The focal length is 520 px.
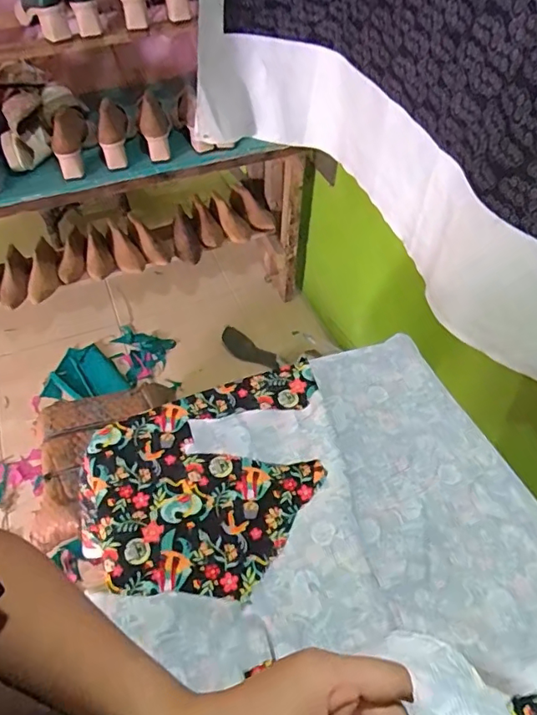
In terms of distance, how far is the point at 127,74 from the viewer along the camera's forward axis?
57.91 inches

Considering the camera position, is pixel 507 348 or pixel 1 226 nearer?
pixel 507 348

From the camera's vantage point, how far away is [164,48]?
1326mm

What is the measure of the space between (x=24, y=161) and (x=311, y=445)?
37.37 inches

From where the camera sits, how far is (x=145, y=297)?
5.632ft

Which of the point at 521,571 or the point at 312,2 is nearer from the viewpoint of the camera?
the point at 521,571

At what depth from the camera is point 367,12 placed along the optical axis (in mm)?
1001

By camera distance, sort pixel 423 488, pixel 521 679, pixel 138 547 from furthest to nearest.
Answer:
pixel 423 488 → pixel 138 547 → pixel 521 679

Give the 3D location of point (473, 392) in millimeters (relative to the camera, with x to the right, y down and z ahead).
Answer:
(406, 69, 1032)

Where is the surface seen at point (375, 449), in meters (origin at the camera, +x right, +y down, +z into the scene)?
(0.134, 0.115, 0.654)

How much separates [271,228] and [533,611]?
1263 millimetres

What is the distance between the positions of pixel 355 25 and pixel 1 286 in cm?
110.4

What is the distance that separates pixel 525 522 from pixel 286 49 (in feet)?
3.43

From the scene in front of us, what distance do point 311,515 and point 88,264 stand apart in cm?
118.5

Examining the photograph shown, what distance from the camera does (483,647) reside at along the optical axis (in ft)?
1.62

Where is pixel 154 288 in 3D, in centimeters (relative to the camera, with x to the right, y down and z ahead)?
(-38.5, -23.3, 173.8)

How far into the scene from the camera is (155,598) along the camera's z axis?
0.52 m

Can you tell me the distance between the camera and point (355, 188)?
4.490ft

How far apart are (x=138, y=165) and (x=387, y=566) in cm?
100.9

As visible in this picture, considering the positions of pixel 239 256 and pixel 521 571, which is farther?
pixel 239 256

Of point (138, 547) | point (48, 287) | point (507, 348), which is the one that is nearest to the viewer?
point (138, 547)

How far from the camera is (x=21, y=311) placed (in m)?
1.65

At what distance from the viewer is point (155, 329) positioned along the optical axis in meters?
1.68
